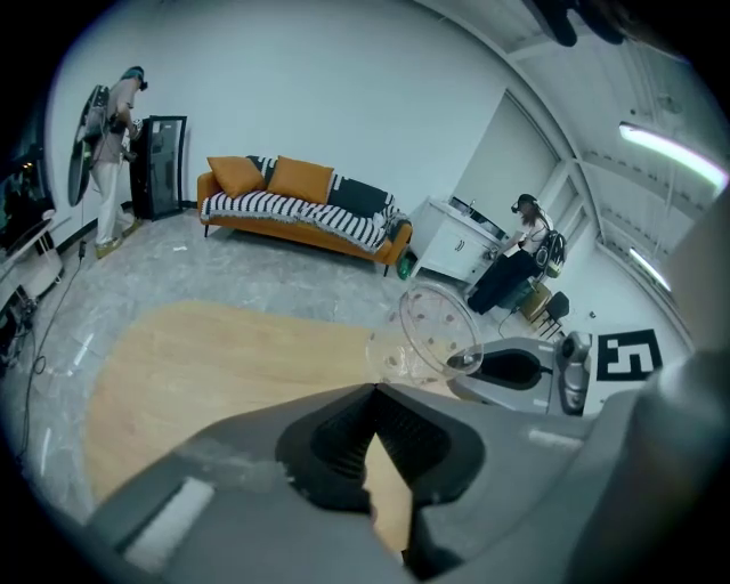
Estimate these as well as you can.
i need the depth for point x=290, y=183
121.5 cm.
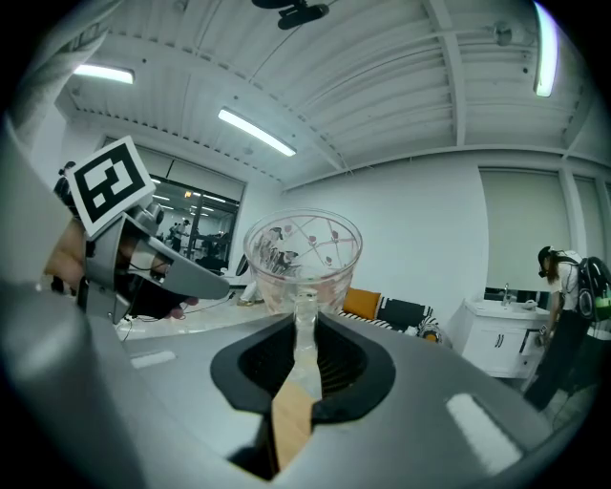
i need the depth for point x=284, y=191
377.3 cm.
